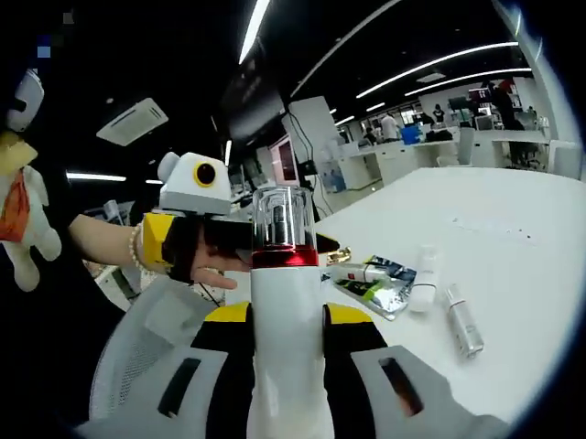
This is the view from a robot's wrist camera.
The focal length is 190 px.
Compute the norm of the vector from the spot at pixel (255, 307) to the spot at pixel (210, 308). In cm, please.
Approximately 38.3 cm.

Which one's further back, the spot at pixel (432, 114) or the spot at pixel (254, 130)?
It's the spot at pixel (432, 114).

How far does the camera sit from the spot at pixel (244, 100), in cm?
Close to 76.9 cm.

Depth check: which is nearer the camera, the spot at pixel (329, 326) or the spot at pixel (373, 274)?
It looks like the spot at pixel (329, 326) is nearer.

Where along the depth axis is the spot at pixel (255, 307), counting from the camera, in cm?
Roughly 9.3 cm.

